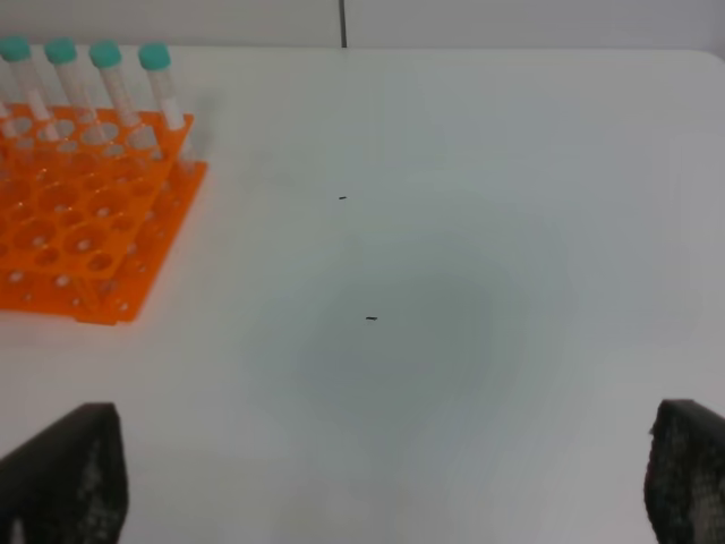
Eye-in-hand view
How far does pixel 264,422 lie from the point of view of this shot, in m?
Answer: 0.424
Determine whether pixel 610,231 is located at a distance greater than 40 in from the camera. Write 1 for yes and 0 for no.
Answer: 0
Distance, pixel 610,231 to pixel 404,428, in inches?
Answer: 9.1
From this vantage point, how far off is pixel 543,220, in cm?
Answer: 53.5
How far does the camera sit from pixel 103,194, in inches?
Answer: 19.4
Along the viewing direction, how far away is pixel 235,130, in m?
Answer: 0.620
